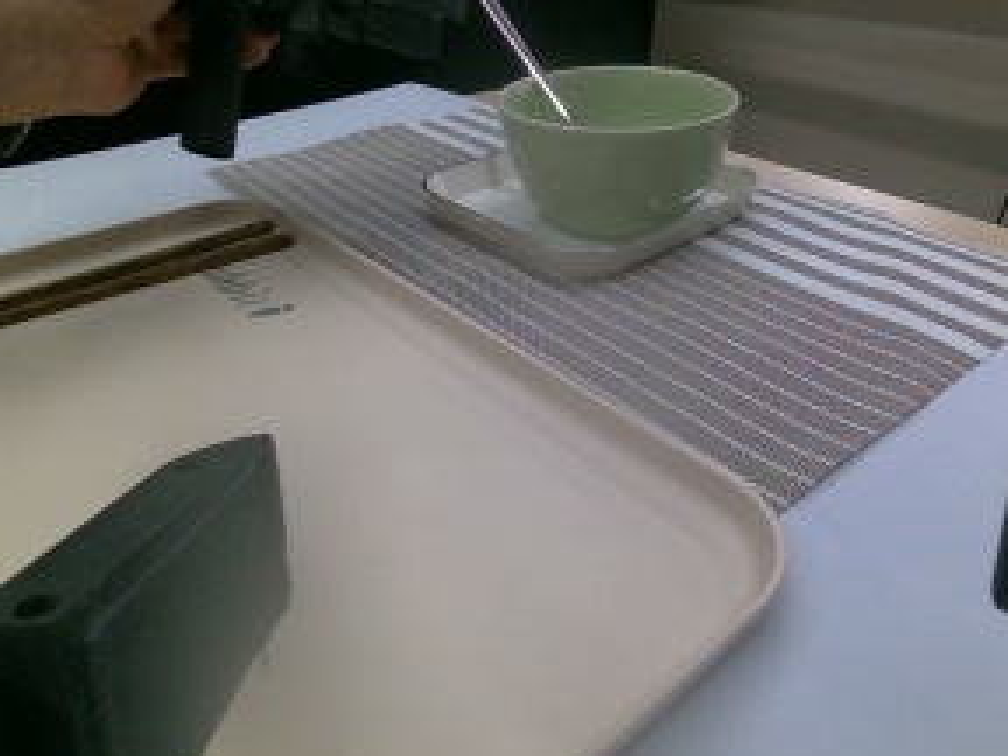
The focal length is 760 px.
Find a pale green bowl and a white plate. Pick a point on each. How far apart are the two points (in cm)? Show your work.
Pale green bowl: at (617, 173), depth ≈ 34.6 cm
White plate: at (551, 250), depth ≈ 35.8 cm
Offset in the image plane ≈ 4.5 cm
Depth offset = 35.8 − 34.6 = 1.2 cm
Straight-line distance = √(offset in the image plane² + depth offset²) = √(4.5² + 1.2²) = 4.7 cm
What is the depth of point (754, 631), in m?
0.20
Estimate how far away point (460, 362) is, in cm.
29.9
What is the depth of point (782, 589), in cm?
21.0
